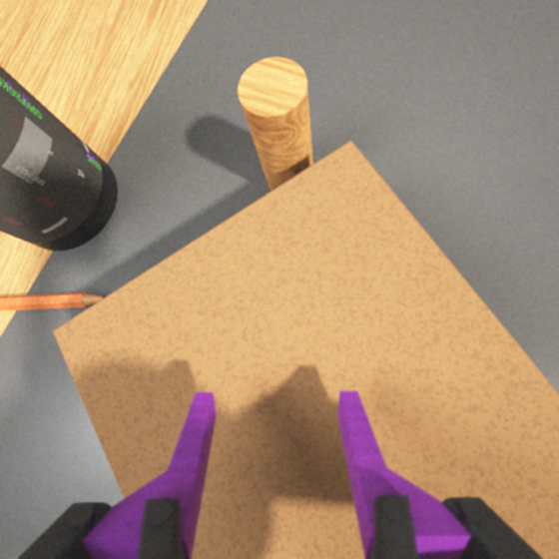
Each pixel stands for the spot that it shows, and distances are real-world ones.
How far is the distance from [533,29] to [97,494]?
332mm

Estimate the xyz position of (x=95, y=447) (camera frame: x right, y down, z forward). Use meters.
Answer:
(-0.091, 0.083, 0.178)

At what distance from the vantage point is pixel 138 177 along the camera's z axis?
21.1cm

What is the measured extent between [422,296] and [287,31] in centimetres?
19.2

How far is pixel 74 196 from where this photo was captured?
17.8 cm

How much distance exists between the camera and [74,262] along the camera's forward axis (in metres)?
0.204

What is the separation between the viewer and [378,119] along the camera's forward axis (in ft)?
0.653

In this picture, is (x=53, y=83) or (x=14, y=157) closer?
(x=14, y=157)

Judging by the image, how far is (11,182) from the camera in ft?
0.488

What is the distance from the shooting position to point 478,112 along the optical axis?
0.192 meters

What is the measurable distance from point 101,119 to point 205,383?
19.3cm

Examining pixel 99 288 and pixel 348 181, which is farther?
pixel 99 288

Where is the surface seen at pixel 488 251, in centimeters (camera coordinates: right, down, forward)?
(10.1, -1.4, 17.5)

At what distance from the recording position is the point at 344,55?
0.695 feet

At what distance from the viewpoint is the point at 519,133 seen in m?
0.187

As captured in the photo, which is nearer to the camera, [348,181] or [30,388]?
[348,181]

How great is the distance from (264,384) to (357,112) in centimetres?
16.0
